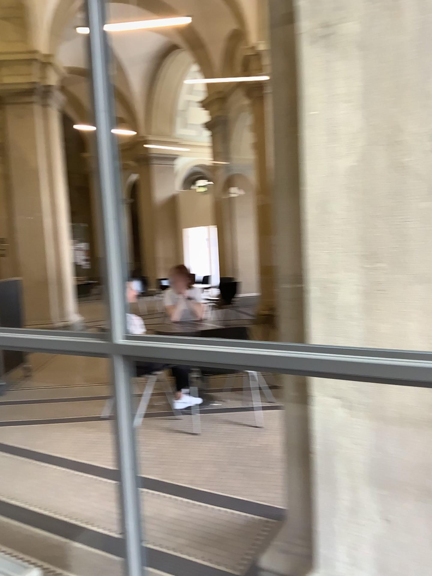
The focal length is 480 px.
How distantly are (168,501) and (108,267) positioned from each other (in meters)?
1.78

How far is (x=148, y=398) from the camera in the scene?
446 cm

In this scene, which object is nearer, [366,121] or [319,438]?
[366,121]

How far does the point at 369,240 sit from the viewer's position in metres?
1.51

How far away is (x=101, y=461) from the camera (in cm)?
334

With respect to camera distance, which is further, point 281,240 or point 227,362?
point 281,240

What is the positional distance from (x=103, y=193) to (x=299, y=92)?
803mm

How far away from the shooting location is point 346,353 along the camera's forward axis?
1176mm

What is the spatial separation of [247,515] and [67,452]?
1583 mm

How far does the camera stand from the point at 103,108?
1.46 m

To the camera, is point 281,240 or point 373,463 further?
point 281,240

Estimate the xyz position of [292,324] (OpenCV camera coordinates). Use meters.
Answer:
(0.29, 0.15, 1.85)

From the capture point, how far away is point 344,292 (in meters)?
1.57

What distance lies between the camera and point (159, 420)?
156 inches

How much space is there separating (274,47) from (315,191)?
24.6 inches

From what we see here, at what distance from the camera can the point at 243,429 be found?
3732mm

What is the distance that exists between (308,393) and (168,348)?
0.57 m

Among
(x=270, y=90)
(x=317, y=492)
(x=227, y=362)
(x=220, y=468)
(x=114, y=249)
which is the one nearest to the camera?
(x=227, y=362)

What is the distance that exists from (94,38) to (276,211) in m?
0.87

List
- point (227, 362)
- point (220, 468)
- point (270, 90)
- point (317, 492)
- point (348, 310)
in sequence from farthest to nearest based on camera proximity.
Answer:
point (220, 468) → point (270, 90) → point (317, 492) → point (348, 310) → point (227, 362)

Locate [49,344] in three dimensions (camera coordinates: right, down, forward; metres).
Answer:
(-0.58, 0.20, 1.64)

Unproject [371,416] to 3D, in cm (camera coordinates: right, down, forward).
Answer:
(51, 43, 156)

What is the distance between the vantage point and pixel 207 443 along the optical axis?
3.52m
